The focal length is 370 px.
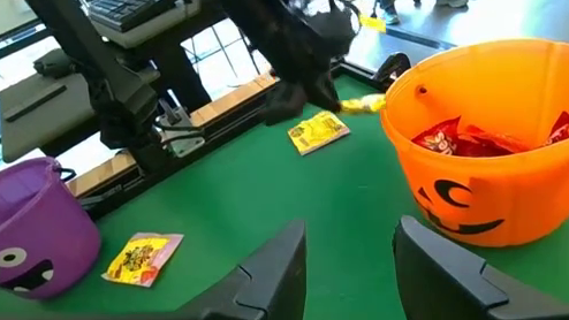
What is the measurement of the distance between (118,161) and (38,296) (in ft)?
0.986

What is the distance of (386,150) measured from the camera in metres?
0.493

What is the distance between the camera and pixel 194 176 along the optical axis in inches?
24.09

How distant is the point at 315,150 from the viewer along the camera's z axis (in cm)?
55.0

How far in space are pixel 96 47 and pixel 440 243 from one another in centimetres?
54.6

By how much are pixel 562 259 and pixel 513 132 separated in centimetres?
13.5

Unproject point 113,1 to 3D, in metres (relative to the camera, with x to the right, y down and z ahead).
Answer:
(-0.482, -0.448, 1.110)

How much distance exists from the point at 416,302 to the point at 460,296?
0.022m

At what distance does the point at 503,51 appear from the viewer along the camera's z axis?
1.126ft

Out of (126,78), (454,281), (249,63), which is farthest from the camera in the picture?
(249,63)

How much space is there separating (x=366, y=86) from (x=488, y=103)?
0.279 m

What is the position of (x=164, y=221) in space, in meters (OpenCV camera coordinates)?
(-0.171, 0.089, 0.549)

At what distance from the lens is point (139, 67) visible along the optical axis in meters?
0.928

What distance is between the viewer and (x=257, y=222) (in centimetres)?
47.6

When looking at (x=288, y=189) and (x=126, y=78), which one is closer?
(x=288, y=189)

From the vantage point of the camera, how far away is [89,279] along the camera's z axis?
510mm

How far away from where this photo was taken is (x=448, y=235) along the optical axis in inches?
13.43

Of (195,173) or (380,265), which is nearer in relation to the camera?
(380,265)

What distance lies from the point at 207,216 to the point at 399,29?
2781mm

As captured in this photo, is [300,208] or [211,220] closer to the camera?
[300,208]

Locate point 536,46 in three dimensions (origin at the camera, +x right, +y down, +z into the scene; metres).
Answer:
(0.232, -0.105, 0.325)

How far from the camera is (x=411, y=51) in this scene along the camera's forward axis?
2.518 m

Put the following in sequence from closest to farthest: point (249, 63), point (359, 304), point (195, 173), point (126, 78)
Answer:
point (359, 304) < point (126, 78) < point (195, 173) < point (249, 63)
